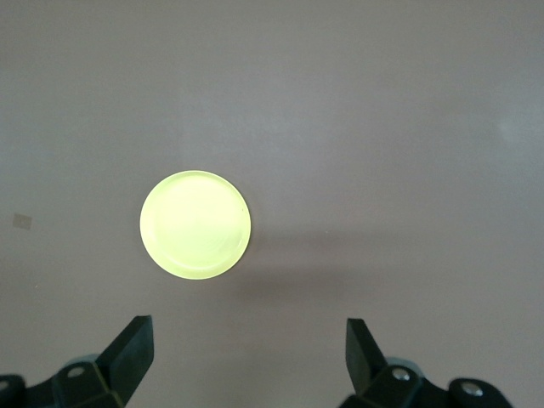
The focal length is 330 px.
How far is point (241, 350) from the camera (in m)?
0.59
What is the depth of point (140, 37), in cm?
54.3
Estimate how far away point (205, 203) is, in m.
0.56
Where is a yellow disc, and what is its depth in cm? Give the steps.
Position in the image: (195, 221)
Opposite edges: (140, 225), (250, 225)
Apparent size = 250 - 140 = 110 px
Real size ~ 18.6 cm
Distance = focal length * real size / apparent size = 330 * 18.6 / 110 = 55.8 cm
